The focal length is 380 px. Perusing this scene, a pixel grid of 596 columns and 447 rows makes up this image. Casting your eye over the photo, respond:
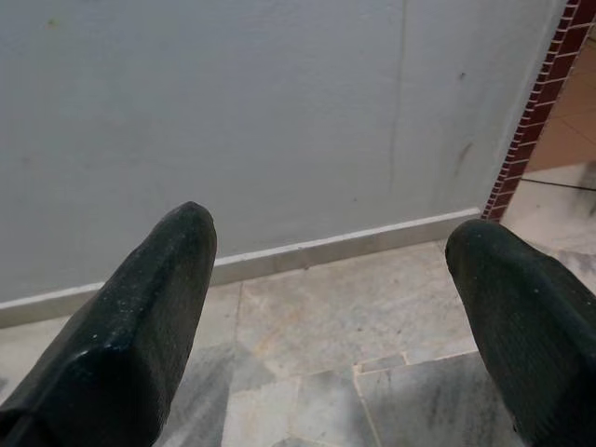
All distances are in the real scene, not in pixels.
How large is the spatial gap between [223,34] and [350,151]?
13.41 inches

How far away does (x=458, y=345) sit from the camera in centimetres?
83.1

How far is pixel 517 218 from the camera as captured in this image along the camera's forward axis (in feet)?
3.498

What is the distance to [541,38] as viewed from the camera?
701 mm

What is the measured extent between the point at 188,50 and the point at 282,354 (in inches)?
25.40

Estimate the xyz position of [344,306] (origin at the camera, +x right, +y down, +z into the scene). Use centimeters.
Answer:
(11.2, 21.1, 91.9)

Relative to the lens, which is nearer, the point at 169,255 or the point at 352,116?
the point at 169,255

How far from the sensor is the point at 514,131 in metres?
0.827

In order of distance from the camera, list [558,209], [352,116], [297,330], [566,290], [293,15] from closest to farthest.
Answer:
1. [566,290]
2. [293,15]
3. [352,116]
4. [297,330]
5. [558,209]

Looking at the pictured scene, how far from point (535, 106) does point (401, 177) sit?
30.4 cm

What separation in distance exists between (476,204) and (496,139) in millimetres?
195

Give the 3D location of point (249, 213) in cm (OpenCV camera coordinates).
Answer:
(-11.2, -1.6, 85.6)

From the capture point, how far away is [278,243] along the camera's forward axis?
3.093 ft

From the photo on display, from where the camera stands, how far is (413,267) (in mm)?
980

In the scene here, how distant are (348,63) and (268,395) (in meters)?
0.680

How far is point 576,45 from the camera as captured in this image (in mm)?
698

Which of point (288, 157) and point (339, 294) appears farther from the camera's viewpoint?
point (339, 294)

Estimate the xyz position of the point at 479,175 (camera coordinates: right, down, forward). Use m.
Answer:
(0.440, -0.110, 0.910)

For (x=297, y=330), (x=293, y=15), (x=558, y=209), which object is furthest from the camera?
(x=558, y=209)

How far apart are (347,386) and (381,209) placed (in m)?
0.415

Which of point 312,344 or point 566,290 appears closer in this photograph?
point 566,290

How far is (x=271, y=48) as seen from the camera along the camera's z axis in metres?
0.620

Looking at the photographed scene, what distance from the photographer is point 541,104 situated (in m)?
0.779
